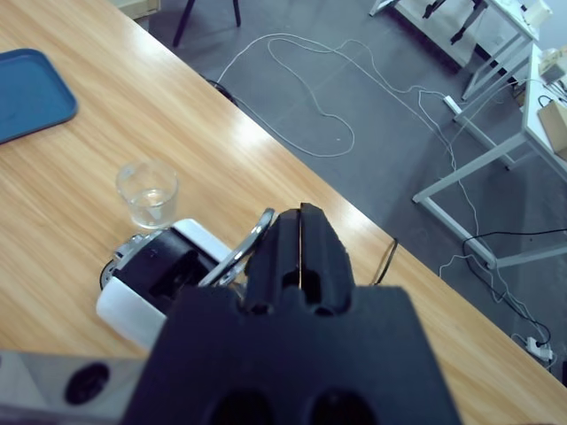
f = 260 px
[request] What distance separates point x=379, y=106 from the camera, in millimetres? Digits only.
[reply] 2124
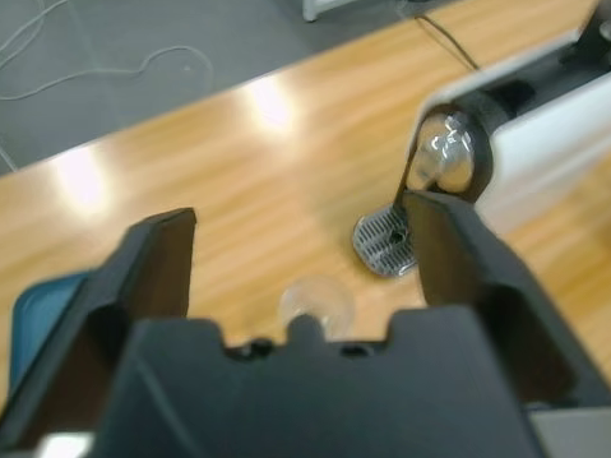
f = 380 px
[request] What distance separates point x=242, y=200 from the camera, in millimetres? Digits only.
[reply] 518
